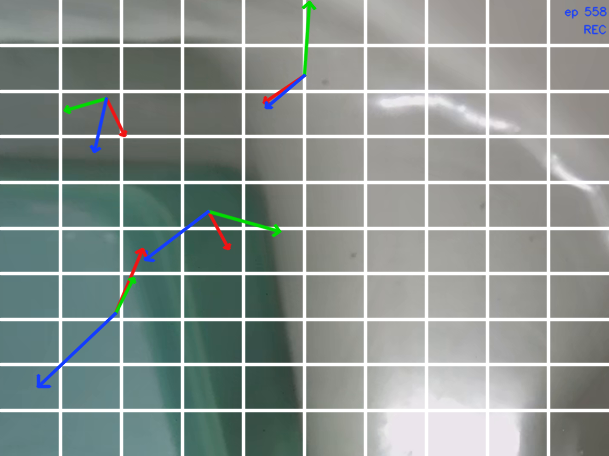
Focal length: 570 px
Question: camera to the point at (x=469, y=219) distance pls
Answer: ~10cm.

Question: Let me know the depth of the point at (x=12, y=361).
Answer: ~11cm.

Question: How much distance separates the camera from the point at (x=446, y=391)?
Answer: ~11cm.

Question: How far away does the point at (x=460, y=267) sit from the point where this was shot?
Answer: ~10cm.

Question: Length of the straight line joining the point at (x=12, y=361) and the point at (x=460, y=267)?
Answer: ~7cm.

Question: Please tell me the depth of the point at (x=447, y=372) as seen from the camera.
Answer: ~11cm.

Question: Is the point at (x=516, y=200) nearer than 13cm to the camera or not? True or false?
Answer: True.

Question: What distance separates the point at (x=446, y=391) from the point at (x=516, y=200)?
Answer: ~4cm.

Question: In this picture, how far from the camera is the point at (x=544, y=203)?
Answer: ~9cm.

